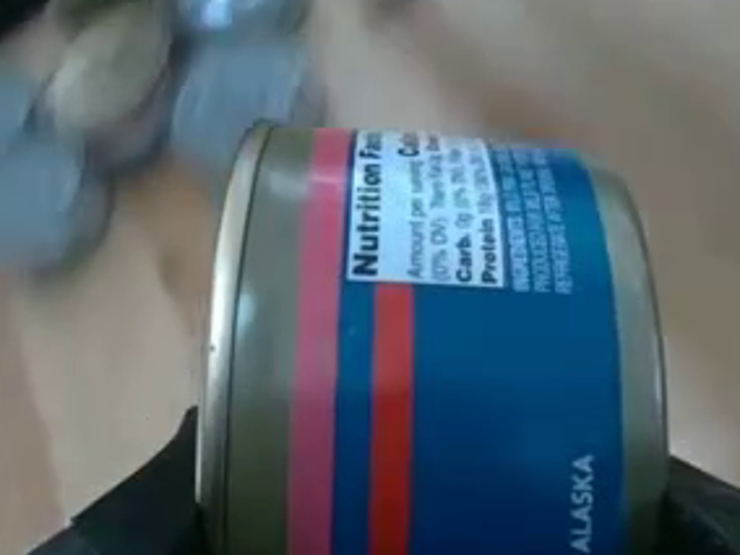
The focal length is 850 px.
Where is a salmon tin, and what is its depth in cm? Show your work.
Location: (433, 441)
Endpoints: (196, 444), (665, 444)
Apparent size = 665 - 196 = 469 px
Real size ≈ 4.7 cm
Depth = focal length * real size / apparent size = 850 * 4.7 / 469 = 8.5 cm
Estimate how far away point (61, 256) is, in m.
0.476
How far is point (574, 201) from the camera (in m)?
0.096
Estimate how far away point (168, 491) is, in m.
0.083
